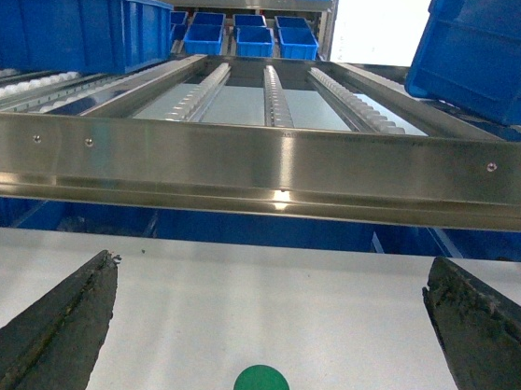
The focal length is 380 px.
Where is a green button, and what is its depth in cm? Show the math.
Pixel: (262, 383)
Edges: (236, 380), (286, 380)
Apparent size = 286 − 236 = 50 px
Actual size ≈ 3.3 cm
Distance from the camera = focal length × actual size ÷ apparent size = 380 × 3.3 ÷ 50 = 25.1 cm
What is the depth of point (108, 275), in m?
0.093
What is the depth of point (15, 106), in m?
0.638
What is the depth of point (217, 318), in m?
0.380
